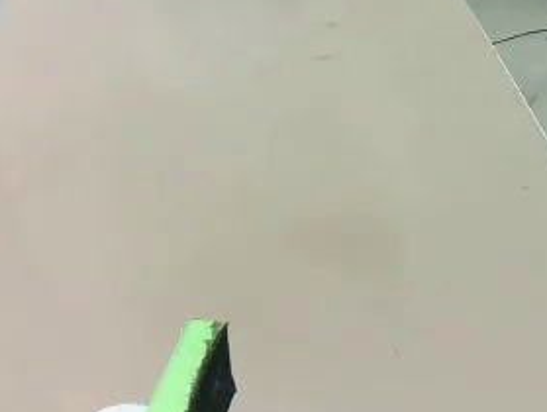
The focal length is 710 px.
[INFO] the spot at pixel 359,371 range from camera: 0.530 m.
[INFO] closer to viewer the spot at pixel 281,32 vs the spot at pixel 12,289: The spot at pixel 12,289.
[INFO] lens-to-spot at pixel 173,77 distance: 0.764 m.
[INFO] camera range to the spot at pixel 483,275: 0.574 m.
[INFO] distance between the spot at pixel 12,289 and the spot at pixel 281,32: 0.418 m.
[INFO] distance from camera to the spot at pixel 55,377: 0.545 m.
